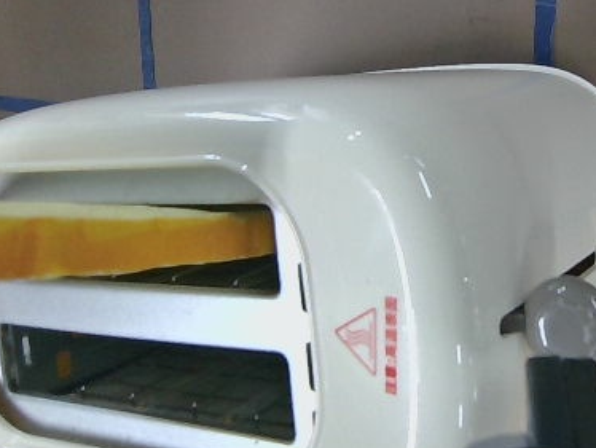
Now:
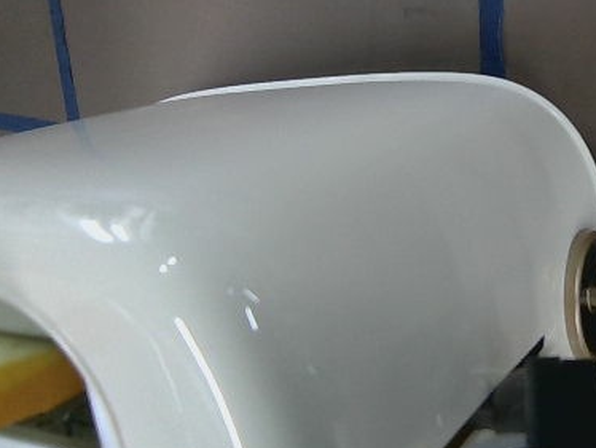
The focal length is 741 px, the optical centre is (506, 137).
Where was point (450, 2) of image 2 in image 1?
[510, 13]
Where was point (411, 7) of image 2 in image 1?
[477, 17]
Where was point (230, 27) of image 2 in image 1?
[311, 31]
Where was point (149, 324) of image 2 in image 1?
[362, 204]
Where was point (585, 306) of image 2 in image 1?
out of view
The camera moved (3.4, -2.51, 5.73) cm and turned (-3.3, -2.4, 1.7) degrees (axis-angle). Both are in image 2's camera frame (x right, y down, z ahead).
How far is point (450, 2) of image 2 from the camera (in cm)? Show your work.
Same point in image 1: (510, 13)
Lens distortion: small
Corrected for the turn = (510, 13) rotated by (3.3, 2.4, -1.7) degrees = (537, -32)
Parallax in x = 537 - 450 = 87 px
Pixels from centre = 537 - 506 = 31 px
Depth = (focal length * move right - pixels from centre * move ahead) / parallax = (741 * 3.4 - 31 * 5.73) / 87 = (2519.4 - 177.63) / 87 = 2341.77 / 87 = 26.9 cm
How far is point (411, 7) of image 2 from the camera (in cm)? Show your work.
Same point in image 1: (477, 17)
Lens distortion: small
Corrected for the turn = (477, 17) rotated by (3.3, 2.4, -1.7) degrees = (504, -27)
Parallax in x = 504 - 411 = 93 px
Pixels from centre = 504 - 506 = -2 px
Depth = (focal length * move right - pixels from centre * move ahead) / parallax = (741 * 3.4 - (-2) * 5.73) / 93 = (2519.4 - (-11.46)) / 93 = 2530.86 / 93 = 27.2 cm
